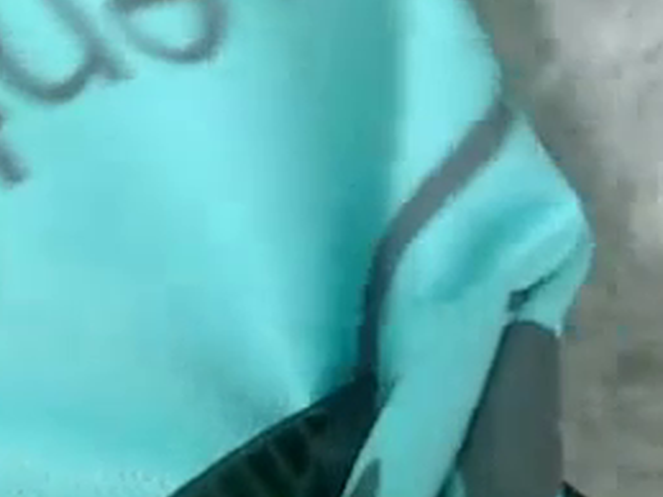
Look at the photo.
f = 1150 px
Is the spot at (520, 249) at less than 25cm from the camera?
yes

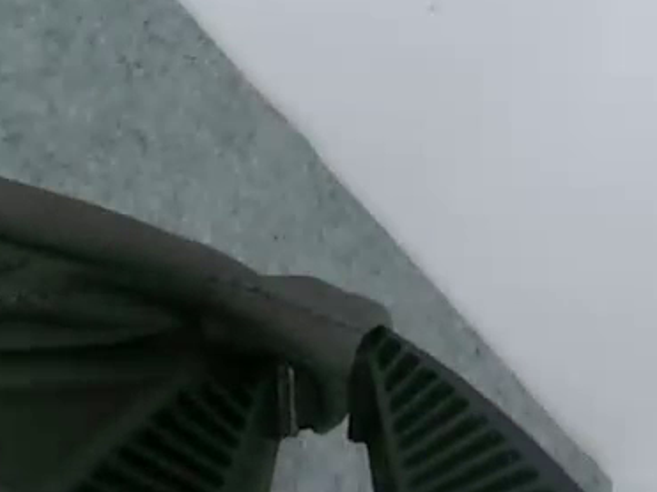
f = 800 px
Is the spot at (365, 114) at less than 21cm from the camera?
no

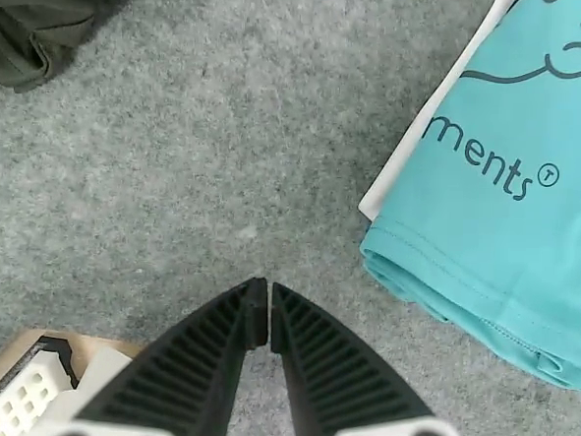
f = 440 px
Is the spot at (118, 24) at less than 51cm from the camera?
yes

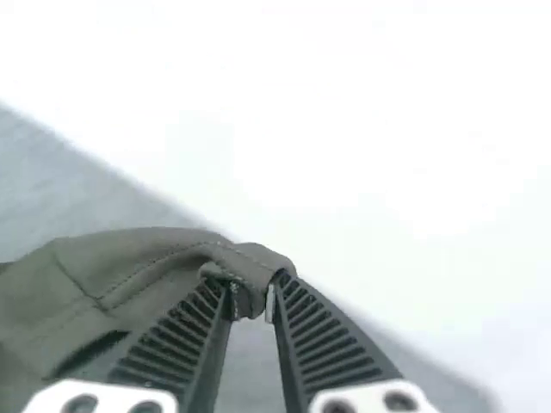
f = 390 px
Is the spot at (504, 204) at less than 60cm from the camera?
yes

